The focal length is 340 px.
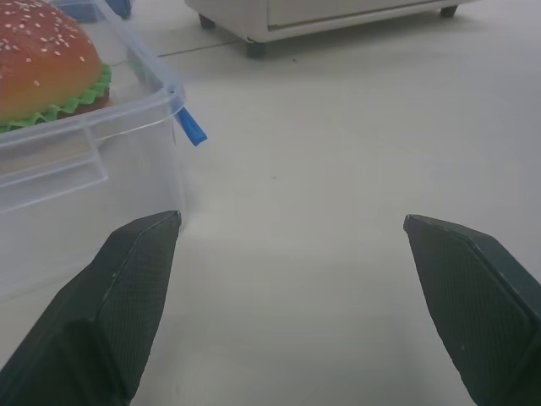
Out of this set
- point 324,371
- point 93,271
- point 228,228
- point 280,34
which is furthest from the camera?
point 280,34

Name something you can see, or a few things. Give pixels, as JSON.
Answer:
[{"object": "container", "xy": [77, 168]}]

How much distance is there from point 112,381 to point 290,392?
0.173ft

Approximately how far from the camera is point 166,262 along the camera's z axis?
3.47 inches

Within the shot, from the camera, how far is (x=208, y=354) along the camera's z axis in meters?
0.102

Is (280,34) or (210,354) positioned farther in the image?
(280,34)

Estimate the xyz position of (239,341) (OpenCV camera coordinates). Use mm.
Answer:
(-10, 44, 106)

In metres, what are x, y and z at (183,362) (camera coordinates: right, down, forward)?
(-0.026, 0.047, 0.099)

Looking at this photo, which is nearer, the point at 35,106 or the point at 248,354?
the point at 248,354

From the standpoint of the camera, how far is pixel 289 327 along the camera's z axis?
0.110 meters

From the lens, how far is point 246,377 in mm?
99

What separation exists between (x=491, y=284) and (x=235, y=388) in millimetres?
73

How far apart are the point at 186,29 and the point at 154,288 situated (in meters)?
0.378

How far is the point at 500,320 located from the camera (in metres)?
0.061

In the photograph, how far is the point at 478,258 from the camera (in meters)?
0.068

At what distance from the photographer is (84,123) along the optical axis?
0.099 metres

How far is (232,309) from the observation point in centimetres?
11.3

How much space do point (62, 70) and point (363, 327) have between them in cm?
17.6
